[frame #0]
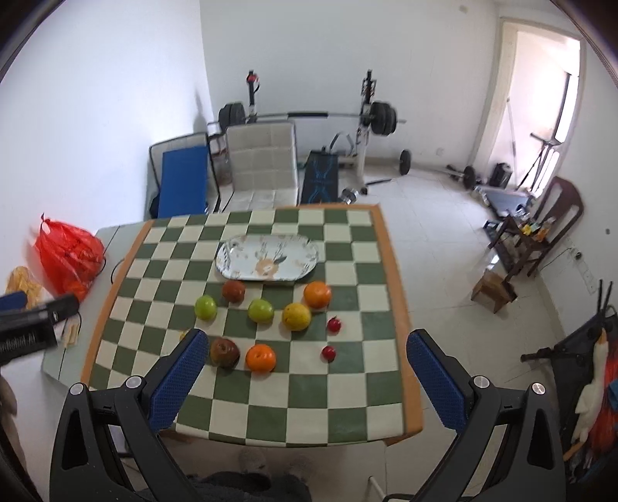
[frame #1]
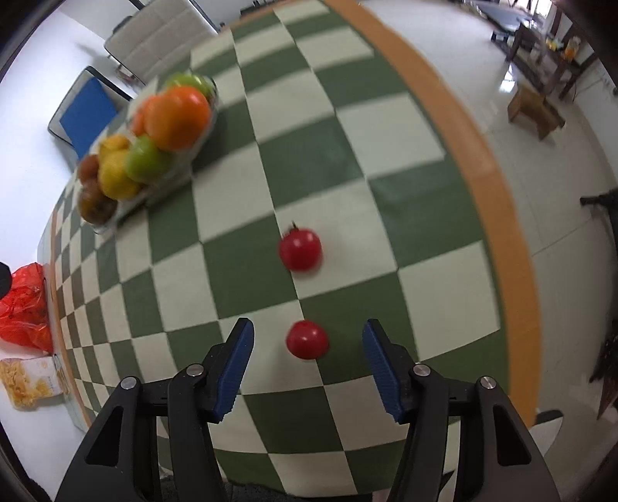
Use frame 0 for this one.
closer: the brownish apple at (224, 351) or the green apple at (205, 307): the brownish apple
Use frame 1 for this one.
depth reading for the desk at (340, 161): 7.7 inches
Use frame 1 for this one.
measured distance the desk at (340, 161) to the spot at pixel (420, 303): 5.4 inches
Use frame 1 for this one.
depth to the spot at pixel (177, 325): 9.2 inches
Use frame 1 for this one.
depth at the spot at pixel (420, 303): 6.9 inches
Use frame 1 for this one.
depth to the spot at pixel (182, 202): 9.4 inches
